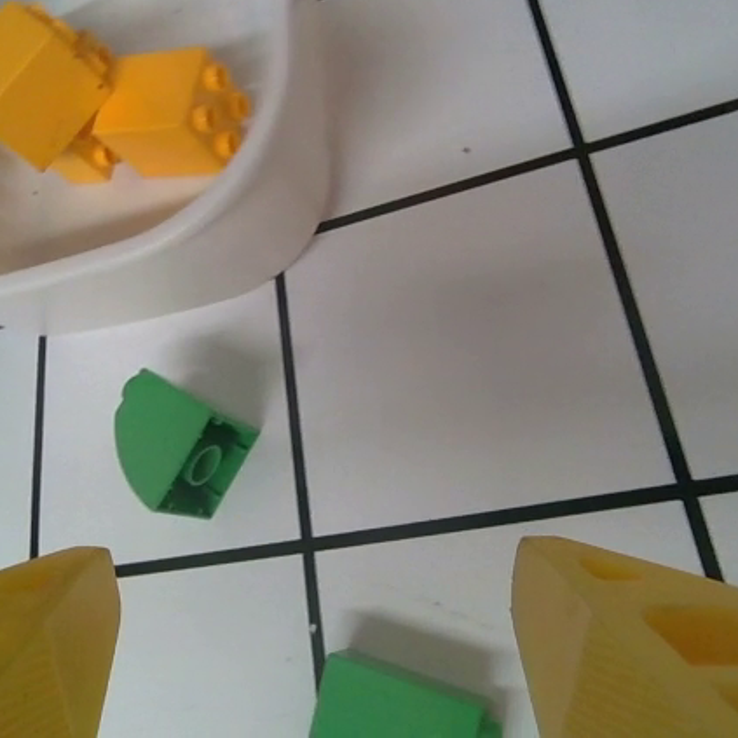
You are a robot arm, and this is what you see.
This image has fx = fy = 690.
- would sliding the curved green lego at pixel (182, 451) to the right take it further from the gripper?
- no
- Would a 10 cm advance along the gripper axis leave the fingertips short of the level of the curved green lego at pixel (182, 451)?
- no
